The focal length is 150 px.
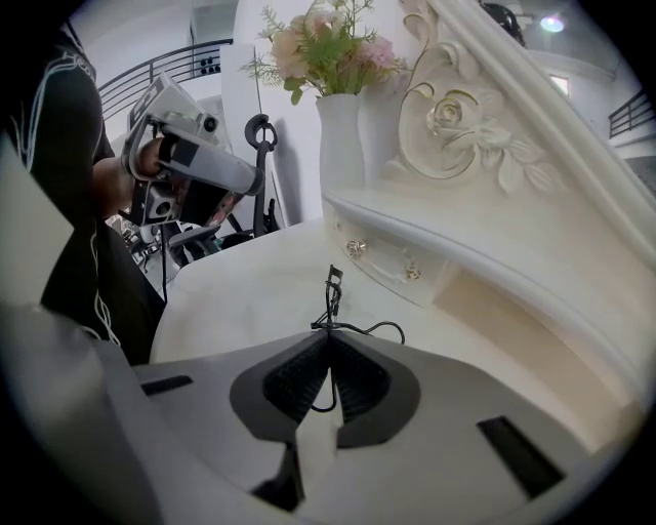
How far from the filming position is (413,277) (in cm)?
13.9

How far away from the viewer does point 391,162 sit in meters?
0.225

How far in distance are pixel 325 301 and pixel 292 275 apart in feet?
0.220

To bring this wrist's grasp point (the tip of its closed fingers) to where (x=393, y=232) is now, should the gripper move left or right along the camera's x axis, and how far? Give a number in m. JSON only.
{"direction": "right", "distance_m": 0.058}

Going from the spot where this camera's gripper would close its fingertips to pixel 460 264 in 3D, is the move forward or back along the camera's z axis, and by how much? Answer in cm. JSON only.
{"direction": "back", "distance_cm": 2.3}

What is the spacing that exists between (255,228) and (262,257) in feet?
1.772

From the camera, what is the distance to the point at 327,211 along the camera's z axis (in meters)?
0.309

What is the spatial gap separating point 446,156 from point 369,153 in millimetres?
148

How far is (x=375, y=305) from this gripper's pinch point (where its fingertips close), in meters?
0.079

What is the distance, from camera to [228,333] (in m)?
0.143

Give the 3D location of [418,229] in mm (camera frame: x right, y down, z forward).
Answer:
(64, -21, 103)

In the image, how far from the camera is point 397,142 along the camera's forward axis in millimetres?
198

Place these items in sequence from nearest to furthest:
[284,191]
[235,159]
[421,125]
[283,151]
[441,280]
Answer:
[235,159] < [441,280] < [421,125] < [283,151] < [284,191]

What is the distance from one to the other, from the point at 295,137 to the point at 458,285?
29.89 inches

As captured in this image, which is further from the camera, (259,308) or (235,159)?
(259,308)

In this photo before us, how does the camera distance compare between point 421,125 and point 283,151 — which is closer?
point 421,125

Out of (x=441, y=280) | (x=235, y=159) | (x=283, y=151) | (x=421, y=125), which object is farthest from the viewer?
(x=283, y=151)

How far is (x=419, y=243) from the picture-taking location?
0.104 meters

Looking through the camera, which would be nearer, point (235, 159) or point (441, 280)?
point (235, 159)

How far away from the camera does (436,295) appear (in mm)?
140

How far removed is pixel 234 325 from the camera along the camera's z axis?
0.151 metres

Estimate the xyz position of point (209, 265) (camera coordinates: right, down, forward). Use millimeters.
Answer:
(-230, 13, 252)

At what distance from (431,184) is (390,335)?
201 mm

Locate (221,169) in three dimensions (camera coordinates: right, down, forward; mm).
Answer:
(-81, -66, 93)

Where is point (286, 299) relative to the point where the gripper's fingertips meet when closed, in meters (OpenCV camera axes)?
(-0.046, -0.003, 0.071)

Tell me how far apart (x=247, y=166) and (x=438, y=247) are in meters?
0.149

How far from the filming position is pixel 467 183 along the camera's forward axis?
0.141 m
